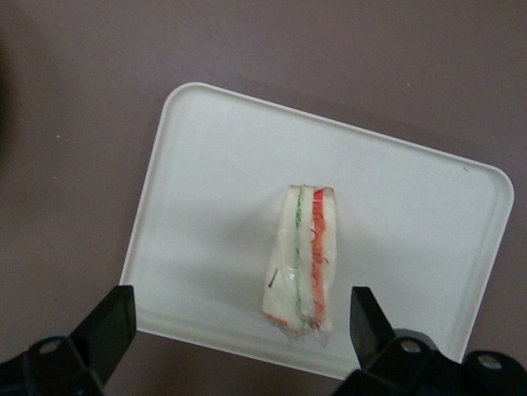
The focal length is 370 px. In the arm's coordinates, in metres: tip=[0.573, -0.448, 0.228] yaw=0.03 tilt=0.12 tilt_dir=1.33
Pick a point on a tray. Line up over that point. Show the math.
Tray: pixel (423, 211)
Spot straight below the gripper: (253, 212)
Error right in the image ≈ 0.181 m
Error up in the image ≈ -0.002 m
Image right, in the arm's axes = (cos(yaw), sin(yaw)) = (cos(0.03), sin(0.03)) = (1.000, 0.030)
Image up, in the arm's axes = (-sin(yaw), cos(yaw)) = (-0.030, 1.000)
Move = error right * image right + error up * image up = 0.181 * (1.000, 0.030) + (-0.002) * (-0.030, 1.000) = (0.181, 0.003) m
Goal = tip + move = (0.573, -0.448) + (0.181, 0.003) = (0.754, -0.445) m
Length of the move = sqrt(0.181^2 + 0.003^2) = 0.181 m
Already lined up (within 0.02 m)? 0.181 >= 0.02, so no
